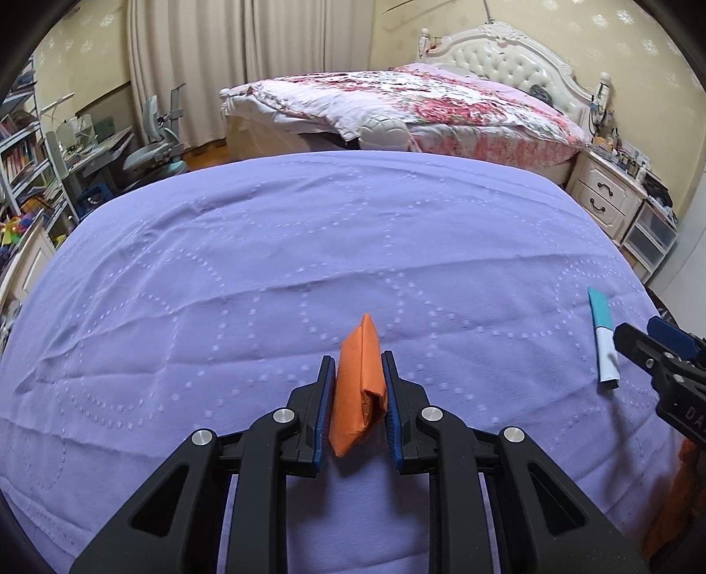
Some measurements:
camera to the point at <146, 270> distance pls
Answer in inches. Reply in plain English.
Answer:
From where the picture was taken, the point at <146, 270> is about 6.5 inches away.
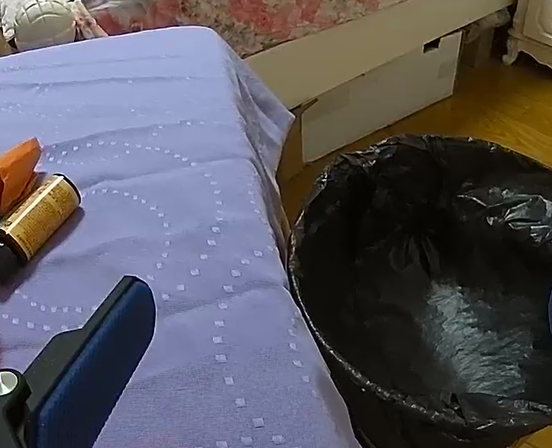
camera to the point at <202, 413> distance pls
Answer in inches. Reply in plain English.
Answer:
From where the picture was taken, the point at <202, 413> is about 7.0 inches away.
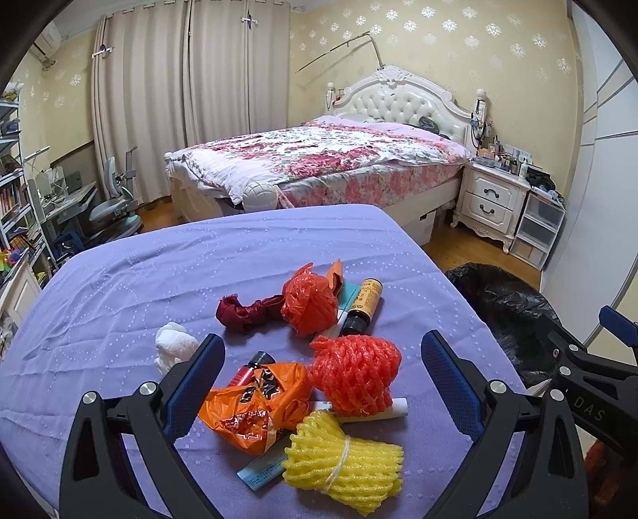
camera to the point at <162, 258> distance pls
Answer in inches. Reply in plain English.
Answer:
From where the picture was taken, the point at <162, 258> is about 13.0 inches away.
